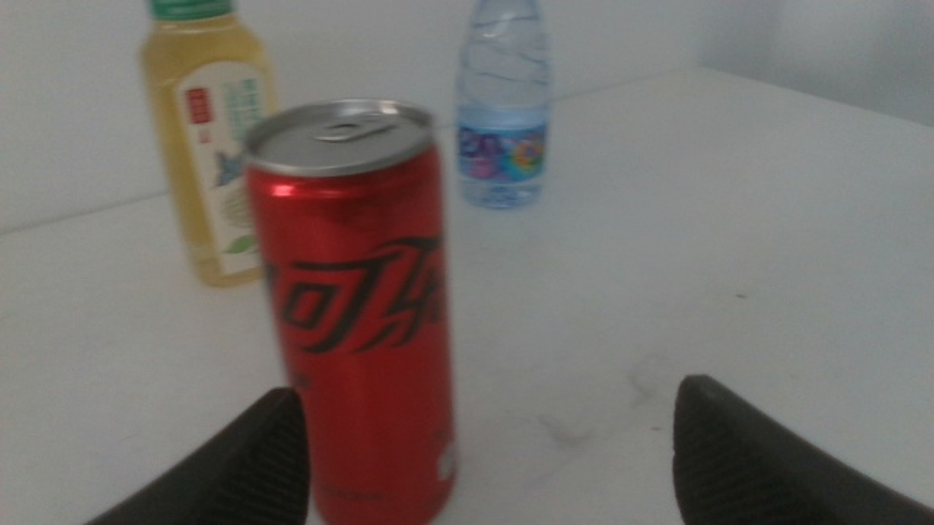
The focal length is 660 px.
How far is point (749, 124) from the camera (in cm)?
59.9
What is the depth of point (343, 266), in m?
0.177
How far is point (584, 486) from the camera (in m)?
0.265
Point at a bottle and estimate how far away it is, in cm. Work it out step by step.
Location: (504, 78)
Opposite edges: (458, 104), (547, 104)
Apparent size = 547 - 458 = 89 px
True size ≈ 6.2 cm
Depth = focal length · true size / apparent size = 660 · 6.2 / 89 = 46.0 cm
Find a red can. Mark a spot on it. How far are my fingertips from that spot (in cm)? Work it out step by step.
Where the fingertips would meet: at (495, 424), depth ≈ 11.9 cm
Red can: at (342, 153), depth ≈ 17.6 cm
Ahead = object depth - fingertip depth = 17.6 - 11.9 = 5.7 cm
Right of the fingertips ≈ -3.9 cm
Down from the fingertips ≈ -5.8 cm
Total distance = √(ahead² + right² + down²) = √(5.7² + (-3.9)² + (-5.8)²) = 9.0 cm
